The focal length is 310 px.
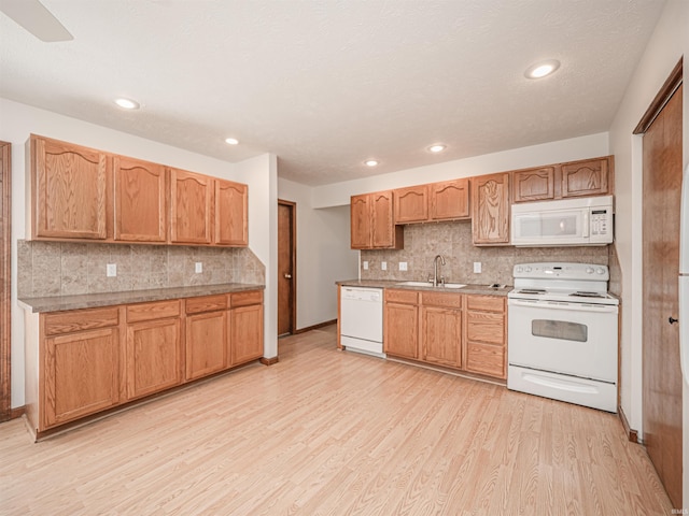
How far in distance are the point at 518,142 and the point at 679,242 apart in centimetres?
232

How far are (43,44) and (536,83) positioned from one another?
3063 mm

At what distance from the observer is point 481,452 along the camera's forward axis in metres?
2.00

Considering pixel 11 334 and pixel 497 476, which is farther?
pixel 11 334

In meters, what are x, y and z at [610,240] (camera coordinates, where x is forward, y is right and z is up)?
(2.68, 2.28, 0.15)

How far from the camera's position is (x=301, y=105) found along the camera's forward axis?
98.1 inches

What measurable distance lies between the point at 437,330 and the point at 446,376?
479 mm

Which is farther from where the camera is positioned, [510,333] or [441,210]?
[441,210]

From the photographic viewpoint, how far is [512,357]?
9.50 feet

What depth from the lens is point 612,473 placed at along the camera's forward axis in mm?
1779

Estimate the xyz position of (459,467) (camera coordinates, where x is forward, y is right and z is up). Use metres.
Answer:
(1.86, 0.68, -1.24)

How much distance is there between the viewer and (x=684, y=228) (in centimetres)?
124

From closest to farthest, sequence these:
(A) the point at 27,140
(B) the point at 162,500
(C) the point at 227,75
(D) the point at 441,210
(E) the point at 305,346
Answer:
(B) the point at 162,500, (C) the point at 227,75, (A) the point at 27,140, (D) the point at 441,210, (E) the point at 305,346

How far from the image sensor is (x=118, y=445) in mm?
2070

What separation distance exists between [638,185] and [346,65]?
6.73ft

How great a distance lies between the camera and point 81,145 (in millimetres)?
2582

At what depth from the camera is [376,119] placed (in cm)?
275

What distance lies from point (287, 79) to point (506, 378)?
314cm

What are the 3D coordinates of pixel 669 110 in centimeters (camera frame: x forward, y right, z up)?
(159, 164, 75)

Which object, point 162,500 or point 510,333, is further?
point 510,333

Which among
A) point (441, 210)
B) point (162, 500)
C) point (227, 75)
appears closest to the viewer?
point (162, 500)

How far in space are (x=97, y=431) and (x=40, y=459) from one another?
330 mm

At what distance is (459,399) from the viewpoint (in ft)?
9.02
